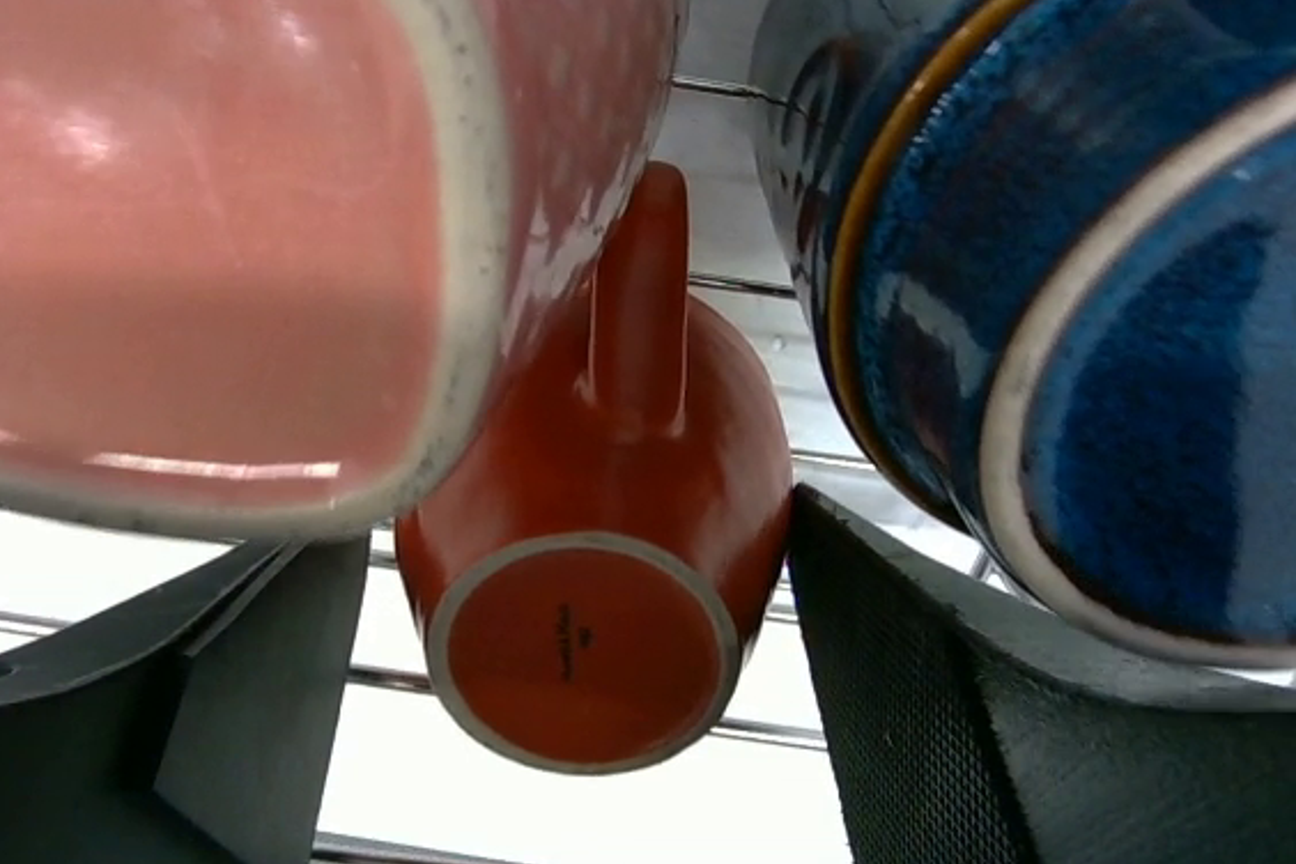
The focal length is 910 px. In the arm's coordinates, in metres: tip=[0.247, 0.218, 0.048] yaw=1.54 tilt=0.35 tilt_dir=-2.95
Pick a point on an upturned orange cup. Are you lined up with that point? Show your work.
Upturned orange cup: pixel (596, 564)
Spot straight below the gripper: (570, 476)
Error right in the picture ≈ 0.006 m
Error up in the picture ≈ 0.019 m, after correcting for the viewing angle (in raw pixels, the point is below the landing spot)
Picture right, in the arm's axes = (cos(yaw), sin(yaw)) = (cos(1.54), sin(1.54)) = (0.031, 1.000)
Picture up, in the arm's axes = (-sin(yaw), cos(yaw)) = (-1.000, 0.031)
Move = error right * picture right + error up * picture up = 0.006 * (0.031, 1.000) + 0.019 * (-1.000, 0.031) = (-0.019, 0.007) m
New position = tip + move = (0.247, 0.218) + (-0.019, 0.007) = (0.228, 0.225) m
Length of the move = sqrt((-0.019)^2 + 0.007^2) = 0.02025 m
Lined up (within 0.02 m)? 0.02025 >= 0.02, so no
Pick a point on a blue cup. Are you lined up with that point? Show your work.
Blue cup: pixel (1067, 263)
Spot straight below the gripper: (570, 476)
Error right in the picture ≈ 0.036 m
Error up in the picture ≈ 0.069 m
Picture right, in the arm's axes = (cos(yaw), sin(yaw)) = (cos(1.54), sin(1.54)) = (0.031, 1.000)
Picture up, in the arm's axes = (-sin(yaw), cos(yaw)) = (-1.000, 0.031)
Move = error right * picture right + error up * picture up = 0.036 * (0.031, 1.000) + 0.069 * (-1.000, 0.031) = (-0.068, 0.038) m
New position = tip + move = (0.247, 0.218) + (-0.068, 0.038) = (0.179, 0.256) m
Length of the move = sqrt((-0.068)^2 + 0.038^2) = 0.078 m
Lined up (within 0.02 m)? 0.078 >= 0.02, so no
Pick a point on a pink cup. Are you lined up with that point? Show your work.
Pink cup: pixel (219, 148)
Spot straight below the gripper: (570, 476)
Error right in the picture ≈ -0.009 m
Error up in the picture ≈ 0.078 m
Picture right, in the arm's axes = (cos(yaw), sin(yaw)) = (cos(1.54), sin(1.54)) = (0.031, 1.000)
Picture up, in the arm's axes = (-sin(yaw), cos(yaw)) = (-1.000, 0.031)
Move = error right * picture right + error up * picture up = -0.009 * (0.031, 1.000) + 0.078 * (-1.000, 0.031) = (-0.078, -0.007) m
New position = tip + move = (0.247, 0.218) + (-0.078, -0.007) = (0.169, 0.211) m
Length of the move = sqrt((-0.078)^2 + (-0.007)^2) = 0.078 m
Lined up (within 0.02 m)? 0.078 >= 0.02, so no
